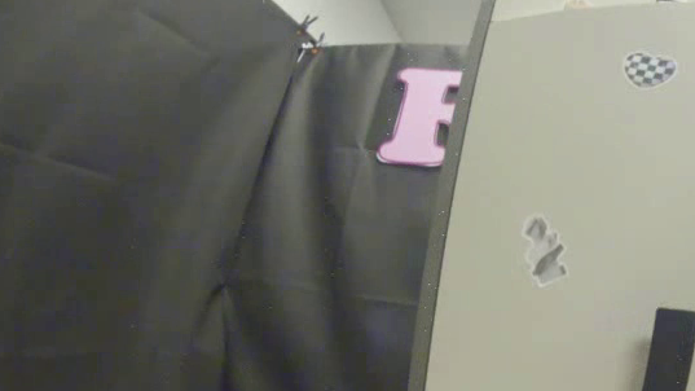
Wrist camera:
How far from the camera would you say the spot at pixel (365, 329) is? The spot at pixel (365, 329) sits about 93.8 cm away.
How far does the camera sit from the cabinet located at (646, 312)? It's about 23.5 cm away.
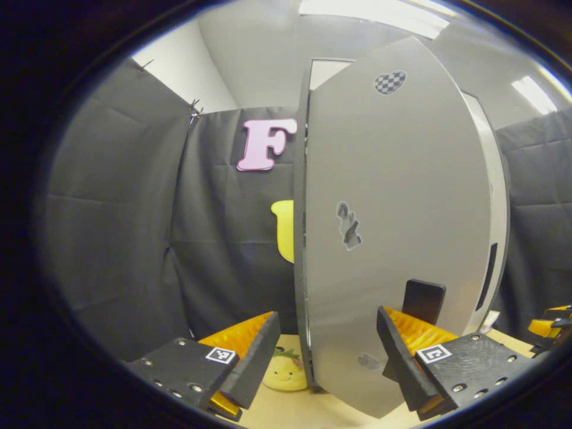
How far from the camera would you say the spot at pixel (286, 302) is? The spot at pixel (286, 302) sits about 84.0 cm away.
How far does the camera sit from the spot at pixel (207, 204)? It's about 90.2 cm away.
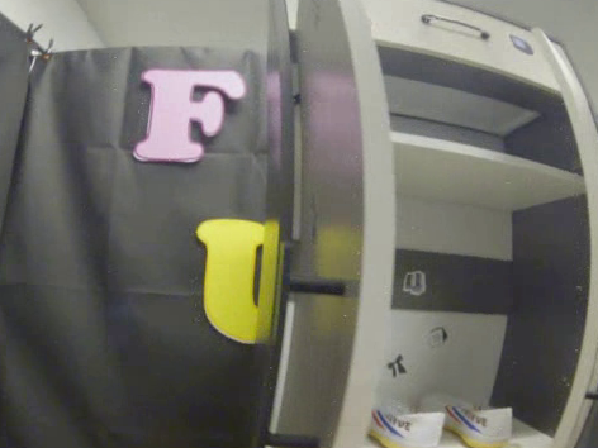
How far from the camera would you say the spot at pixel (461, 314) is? The spot at pixel (461, 314) sits about 79.0 cm away.
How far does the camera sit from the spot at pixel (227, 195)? It's about 101.5 cm away.
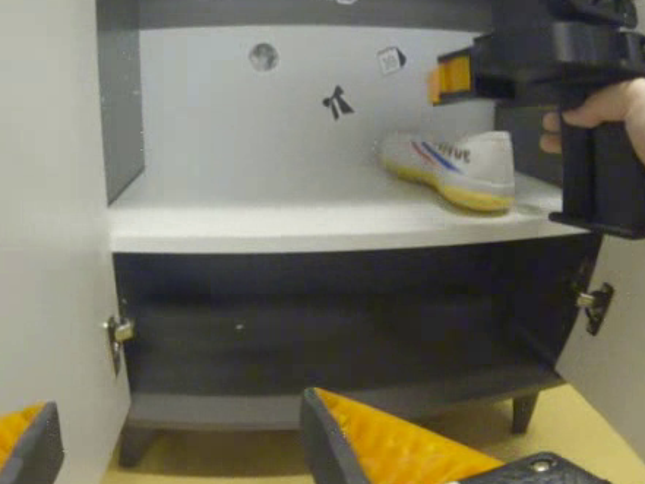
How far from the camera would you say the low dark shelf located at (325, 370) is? The low dark shelf located at (325, 370) sits about 48.7 cm away.
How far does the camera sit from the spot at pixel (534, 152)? It's about 54.1 cm away.
